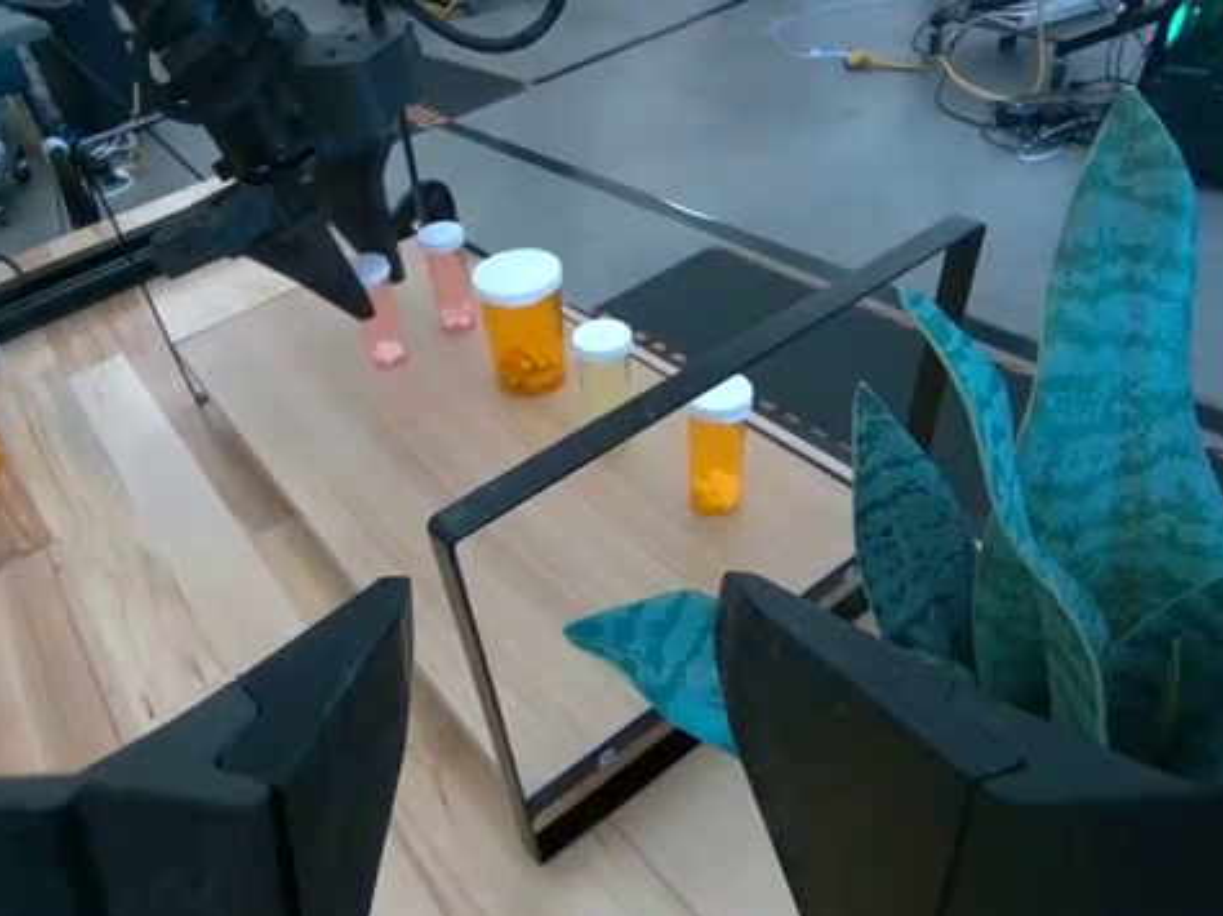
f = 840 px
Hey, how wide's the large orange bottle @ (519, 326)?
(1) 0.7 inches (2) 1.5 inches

2

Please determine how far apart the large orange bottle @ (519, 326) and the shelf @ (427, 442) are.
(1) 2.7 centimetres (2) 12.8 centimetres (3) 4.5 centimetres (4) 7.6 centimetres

4

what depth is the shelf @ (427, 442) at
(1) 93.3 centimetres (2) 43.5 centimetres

2

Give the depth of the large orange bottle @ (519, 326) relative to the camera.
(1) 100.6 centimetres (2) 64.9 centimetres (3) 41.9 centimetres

3

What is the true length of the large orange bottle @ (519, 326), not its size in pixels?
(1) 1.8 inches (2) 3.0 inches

2

